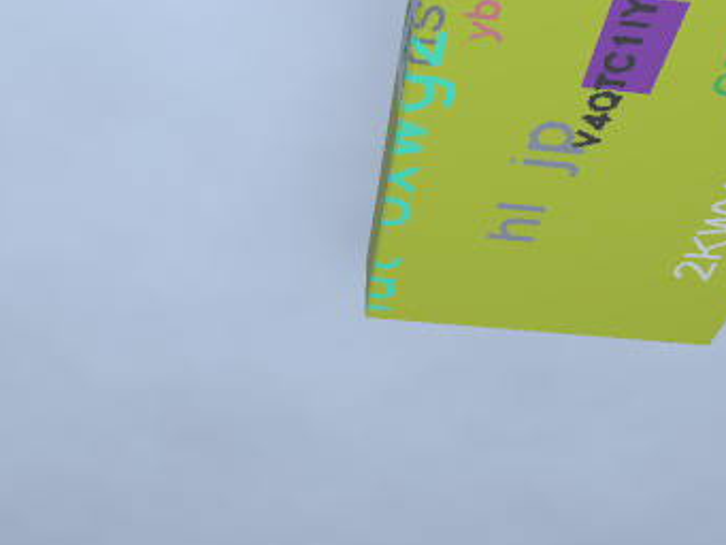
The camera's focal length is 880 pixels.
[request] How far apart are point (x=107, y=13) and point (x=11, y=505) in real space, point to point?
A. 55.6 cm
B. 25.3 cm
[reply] B. 25.3 cm
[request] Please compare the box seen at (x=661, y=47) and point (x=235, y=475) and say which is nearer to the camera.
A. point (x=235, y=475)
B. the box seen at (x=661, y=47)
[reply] B. the box seen at (x=661, y=47)
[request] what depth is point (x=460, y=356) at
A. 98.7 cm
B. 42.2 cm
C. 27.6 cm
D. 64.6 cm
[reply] C. 27.6 cm
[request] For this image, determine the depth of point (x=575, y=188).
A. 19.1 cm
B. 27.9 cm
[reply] A. 19.1 cm
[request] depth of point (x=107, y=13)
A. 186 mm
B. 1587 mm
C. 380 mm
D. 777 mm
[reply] A. 186 mm
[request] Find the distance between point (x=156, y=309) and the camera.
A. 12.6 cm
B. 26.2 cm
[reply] B. 26.2 cm
